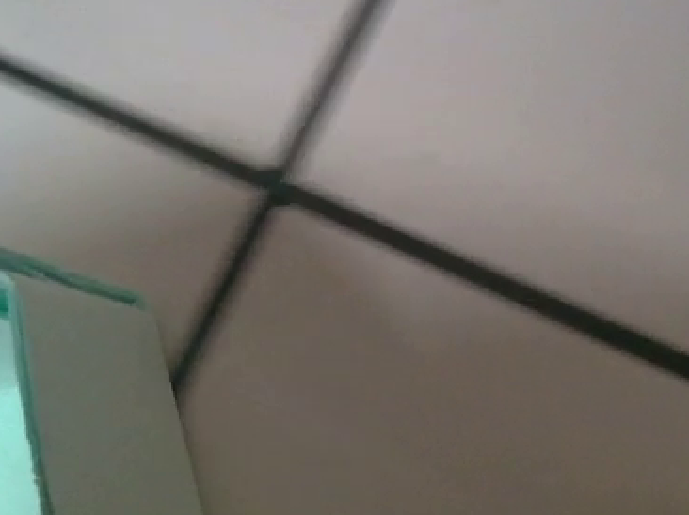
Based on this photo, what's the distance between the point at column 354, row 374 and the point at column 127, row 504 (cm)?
3.7 cm
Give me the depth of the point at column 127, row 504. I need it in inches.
3.7 in
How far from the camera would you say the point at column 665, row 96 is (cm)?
11.4 cm
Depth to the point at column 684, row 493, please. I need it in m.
0.102 m
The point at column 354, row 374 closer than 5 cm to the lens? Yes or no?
no
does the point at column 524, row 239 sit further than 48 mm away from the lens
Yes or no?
yes
